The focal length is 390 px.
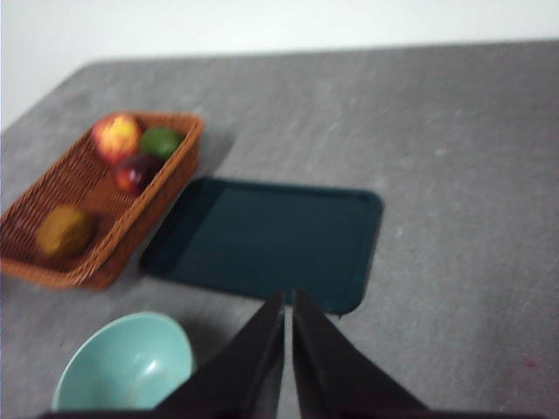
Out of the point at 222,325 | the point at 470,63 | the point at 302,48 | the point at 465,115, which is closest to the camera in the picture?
the point at 222,325

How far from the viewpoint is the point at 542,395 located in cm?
30.1

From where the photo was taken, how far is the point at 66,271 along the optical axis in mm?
485

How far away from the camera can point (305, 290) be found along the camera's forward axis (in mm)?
403

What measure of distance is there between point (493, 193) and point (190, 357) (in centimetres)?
35.6

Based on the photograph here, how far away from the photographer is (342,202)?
0.472 metres

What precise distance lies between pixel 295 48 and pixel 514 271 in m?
0.571

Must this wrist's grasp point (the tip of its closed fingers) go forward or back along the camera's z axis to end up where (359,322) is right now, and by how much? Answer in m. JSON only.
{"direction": "forward", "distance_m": 0.248}

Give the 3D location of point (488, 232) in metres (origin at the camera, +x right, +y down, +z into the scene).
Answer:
(0.207, 0.025, 0.406)

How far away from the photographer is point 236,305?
1.356 feet

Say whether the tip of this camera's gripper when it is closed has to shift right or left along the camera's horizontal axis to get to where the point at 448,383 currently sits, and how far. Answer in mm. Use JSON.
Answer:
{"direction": "right", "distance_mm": 131}

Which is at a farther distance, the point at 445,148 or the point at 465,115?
the point at 465,115

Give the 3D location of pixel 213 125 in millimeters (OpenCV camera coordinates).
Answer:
(-120, -137, 649)

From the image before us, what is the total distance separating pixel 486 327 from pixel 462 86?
0.371m

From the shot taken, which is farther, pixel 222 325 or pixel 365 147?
pixel 365 147

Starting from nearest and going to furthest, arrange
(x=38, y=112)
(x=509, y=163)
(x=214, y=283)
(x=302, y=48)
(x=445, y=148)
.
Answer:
(x=214, y=283)
(x=509, y=163)
(x=445, y=148)
(x=302, y=48)
(x=38, y=112)

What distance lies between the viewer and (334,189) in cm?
48.3

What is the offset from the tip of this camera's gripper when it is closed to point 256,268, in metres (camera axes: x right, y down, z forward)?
(-0.034, 0.037, 0.311)

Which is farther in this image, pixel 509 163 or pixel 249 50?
pixel 249 50

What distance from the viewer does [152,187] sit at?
47.7cm

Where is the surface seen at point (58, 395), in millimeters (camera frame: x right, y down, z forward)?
(-190, 157, 329)

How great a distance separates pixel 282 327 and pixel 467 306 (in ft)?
1.011

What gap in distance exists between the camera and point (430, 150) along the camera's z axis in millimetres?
502

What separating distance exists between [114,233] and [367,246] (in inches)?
10.84

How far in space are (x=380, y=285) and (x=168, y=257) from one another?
25.0 cm

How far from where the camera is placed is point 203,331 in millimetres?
402

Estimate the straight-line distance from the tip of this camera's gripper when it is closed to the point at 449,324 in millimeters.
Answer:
281
